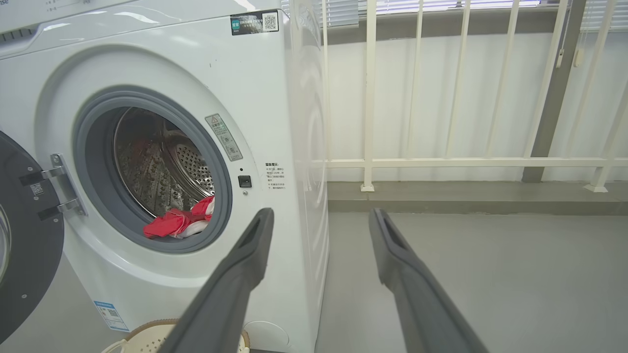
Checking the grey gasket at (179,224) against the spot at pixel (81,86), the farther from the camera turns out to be the grey gasket at (179,224).
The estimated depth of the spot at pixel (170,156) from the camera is 76.3 cm.
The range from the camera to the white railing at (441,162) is 112.2 cm.
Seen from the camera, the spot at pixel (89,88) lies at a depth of 39.8 cm.
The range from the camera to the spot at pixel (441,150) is 117.7 cm.
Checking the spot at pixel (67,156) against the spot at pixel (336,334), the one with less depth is the spot at pixel (67,156).
